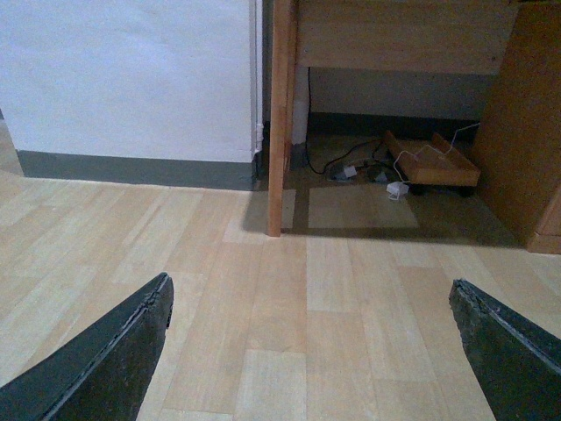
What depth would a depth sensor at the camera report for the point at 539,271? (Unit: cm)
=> 93.1
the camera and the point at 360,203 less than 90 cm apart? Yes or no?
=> No.
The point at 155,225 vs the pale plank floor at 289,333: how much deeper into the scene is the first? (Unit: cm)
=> 31.8
